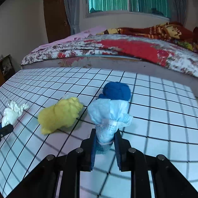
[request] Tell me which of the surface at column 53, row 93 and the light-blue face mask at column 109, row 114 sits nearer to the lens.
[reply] The light-blue face mask at column 109, row 114.
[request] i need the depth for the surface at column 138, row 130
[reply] Looks like 15.8 centimetres.
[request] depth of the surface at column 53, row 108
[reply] Close to 16.2 centimetres.
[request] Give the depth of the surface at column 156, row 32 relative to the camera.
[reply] The depth is 83.4 centimetres.
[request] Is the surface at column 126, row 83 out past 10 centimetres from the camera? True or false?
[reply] True.
